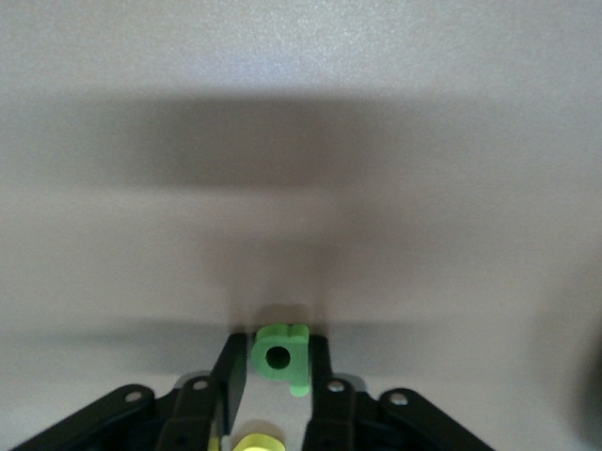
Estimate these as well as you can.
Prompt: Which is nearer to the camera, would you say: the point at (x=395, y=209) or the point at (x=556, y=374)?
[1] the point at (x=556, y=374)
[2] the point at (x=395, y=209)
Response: 2

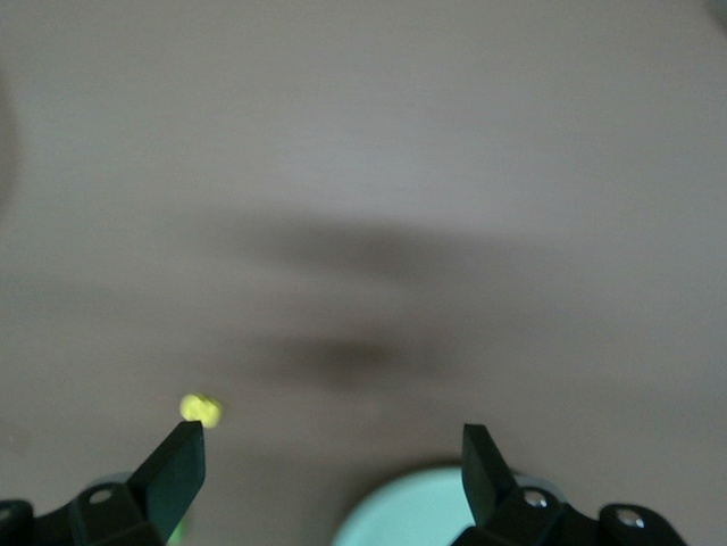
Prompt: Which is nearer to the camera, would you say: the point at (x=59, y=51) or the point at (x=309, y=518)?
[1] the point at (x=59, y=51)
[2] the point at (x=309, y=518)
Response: 1

